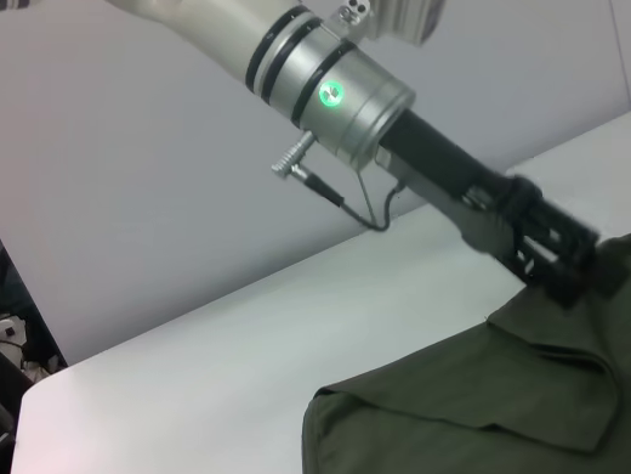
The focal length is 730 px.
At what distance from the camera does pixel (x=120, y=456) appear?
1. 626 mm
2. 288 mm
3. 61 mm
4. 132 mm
1. 626 mm
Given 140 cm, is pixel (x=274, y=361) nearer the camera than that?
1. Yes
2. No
1. Yes
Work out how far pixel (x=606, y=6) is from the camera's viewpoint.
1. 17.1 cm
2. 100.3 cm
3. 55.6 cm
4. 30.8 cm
2. 100.3 cm
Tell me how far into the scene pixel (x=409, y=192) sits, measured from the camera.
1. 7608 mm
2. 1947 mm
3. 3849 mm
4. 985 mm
4. 985 mm
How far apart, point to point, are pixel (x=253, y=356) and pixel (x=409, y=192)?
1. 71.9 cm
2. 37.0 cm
2. 37.0 cm
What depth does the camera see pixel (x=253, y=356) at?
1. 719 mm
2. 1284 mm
1. 719 mm
